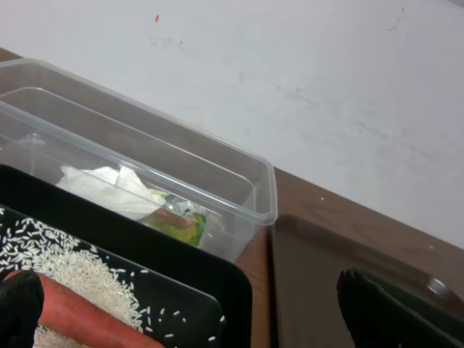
the white tissue at (113, 188) camera range (cm) = 30.5
the carrot at (72, 317) from fingertips, gripper axes (cm) = left 8.0, then down 10.9, then forward 7.7
end effector lateral offset to the white tissue at (113, 188) (cm) = left 7.5
